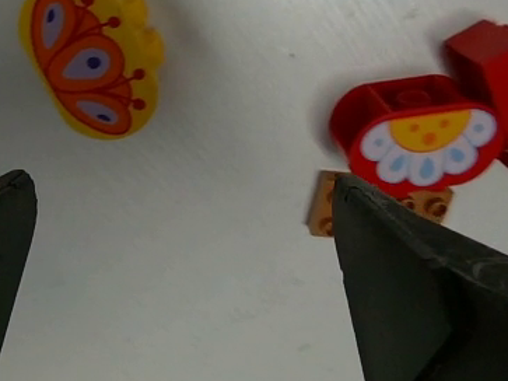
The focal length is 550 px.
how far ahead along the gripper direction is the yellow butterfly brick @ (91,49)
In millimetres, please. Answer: Approximately 62 millimetres
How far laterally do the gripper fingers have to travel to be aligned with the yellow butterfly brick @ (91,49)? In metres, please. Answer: Left: 0.03 metres
